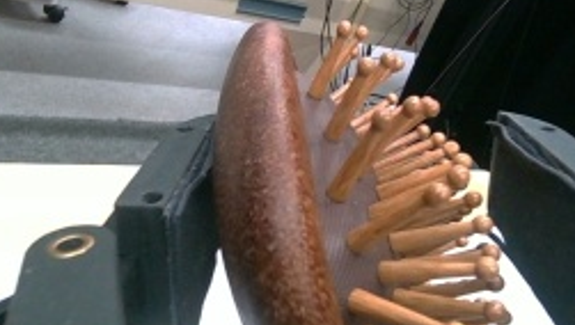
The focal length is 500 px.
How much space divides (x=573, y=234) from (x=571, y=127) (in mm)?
1479

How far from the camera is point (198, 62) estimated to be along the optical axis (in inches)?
70.21

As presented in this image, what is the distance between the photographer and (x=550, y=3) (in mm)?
1262

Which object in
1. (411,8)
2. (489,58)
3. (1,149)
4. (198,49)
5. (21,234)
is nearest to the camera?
(21,234)

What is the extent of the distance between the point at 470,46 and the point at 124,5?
1326 millimetres

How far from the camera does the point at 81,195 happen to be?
0.339 m

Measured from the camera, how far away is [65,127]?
4.235ft

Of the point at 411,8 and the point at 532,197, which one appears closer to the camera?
the point at 532,197

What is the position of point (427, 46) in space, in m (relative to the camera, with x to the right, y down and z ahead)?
(0.398, -0.329, 1.372)

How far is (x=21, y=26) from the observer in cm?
156.3

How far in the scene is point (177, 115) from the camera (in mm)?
1495

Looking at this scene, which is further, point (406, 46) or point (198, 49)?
point (198, 49)

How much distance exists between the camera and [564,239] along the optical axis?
78 mm

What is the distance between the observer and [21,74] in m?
1.382

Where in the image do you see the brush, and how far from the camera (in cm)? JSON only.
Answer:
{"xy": [273, 225], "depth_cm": 5.4}

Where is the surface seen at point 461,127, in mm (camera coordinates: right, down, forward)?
(527, -109, 1476)

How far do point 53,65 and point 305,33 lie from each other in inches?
29.86

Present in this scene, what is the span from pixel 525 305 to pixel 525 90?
1.234 meters
